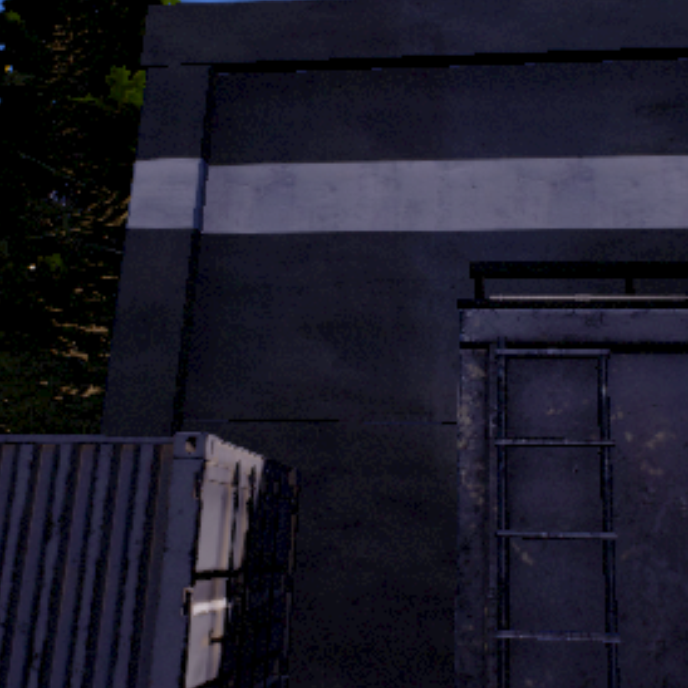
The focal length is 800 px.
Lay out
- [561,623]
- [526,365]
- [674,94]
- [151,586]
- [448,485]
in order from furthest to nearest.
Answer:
1. [674,94]
2. [448,485]
3. [151,586]
4. [526,365]
5. [561,623]

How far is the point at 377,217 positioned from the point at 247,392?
2871mm

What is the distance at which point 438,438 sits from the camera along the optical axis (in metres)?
9.82

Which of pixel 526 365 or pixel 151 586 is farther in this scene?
pixel 151 586

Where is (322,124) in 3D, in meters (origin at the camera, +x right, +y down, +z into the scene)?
(-0.26, -3.06, 11.17)

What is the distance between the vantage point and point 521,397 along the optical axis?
4693 mm

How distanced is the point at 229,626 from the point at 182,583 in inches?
38.7

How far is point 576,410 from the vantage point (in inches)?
182

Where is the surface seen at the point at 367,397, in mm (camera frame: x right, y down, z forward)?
(337, 668, 10107)

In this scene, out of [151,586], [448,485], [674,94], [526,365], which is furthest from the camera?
[674,94]

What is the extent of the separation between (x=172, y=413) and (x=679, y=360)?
279 inches

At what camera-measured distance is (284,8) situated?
451 inches

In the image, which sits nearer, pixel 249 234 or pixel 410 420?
pixel 410 420

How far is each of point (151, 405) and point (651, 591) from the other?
733 cm

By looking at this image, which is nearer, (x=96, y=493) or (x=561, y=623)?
(x=561, y=623)

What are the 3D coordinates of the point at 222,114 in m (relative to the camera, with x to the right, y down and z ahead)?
(-1.68, -3.26, 11.50)

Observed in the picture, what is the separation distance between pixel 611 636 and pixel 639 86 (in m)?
8.49

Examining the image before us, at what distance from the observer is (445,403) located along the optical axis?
390 inches

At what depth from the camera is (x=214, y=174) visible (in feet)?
37.0

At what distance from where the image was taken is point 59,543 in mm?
5409

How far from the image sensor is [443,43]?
10851mm

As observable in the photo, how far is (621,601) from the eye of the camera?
4.32 m

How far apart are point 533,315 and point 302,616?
6.14 metres
